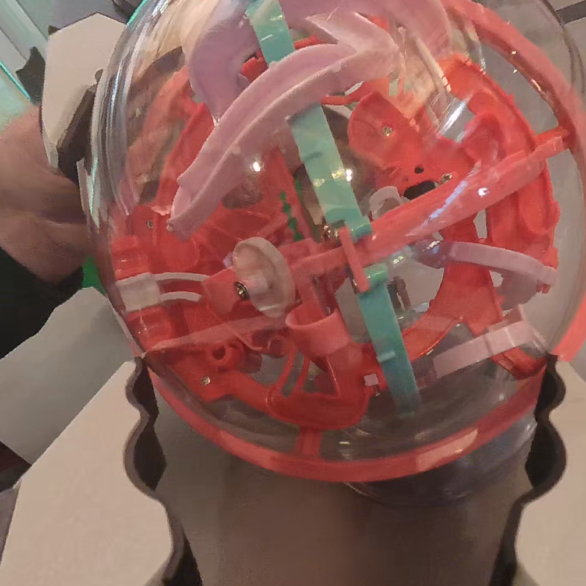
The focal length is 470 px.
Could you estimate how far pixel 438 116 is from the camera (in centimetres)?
11.2

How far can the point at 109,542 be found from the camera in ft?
0.228

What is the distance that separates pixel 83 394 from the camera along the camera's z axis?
1.355ft

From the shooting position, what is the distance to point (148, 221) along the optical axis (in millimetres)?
128

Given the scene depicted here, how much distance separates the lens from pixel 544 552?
0.061 metres

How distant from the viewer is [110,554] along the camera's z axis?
0.221 feet

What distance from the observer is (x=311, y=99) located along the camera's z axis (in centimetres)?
10.7

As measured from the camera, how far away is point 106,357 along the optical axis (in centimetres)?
45.2
